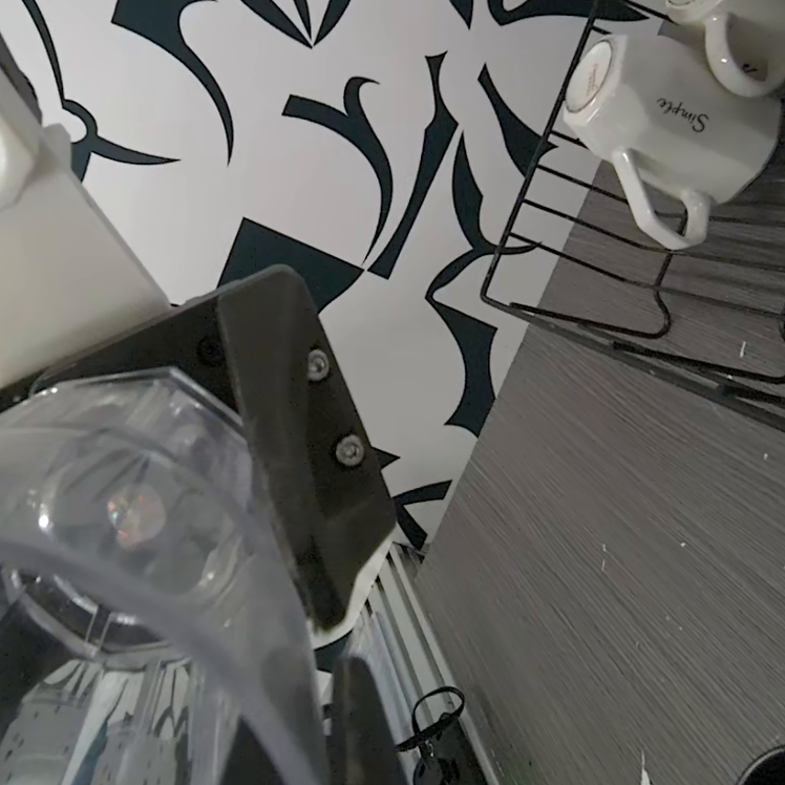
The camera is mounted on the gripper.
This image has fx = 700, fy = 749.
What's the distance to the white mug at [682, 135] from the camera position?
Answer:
16.7 inches
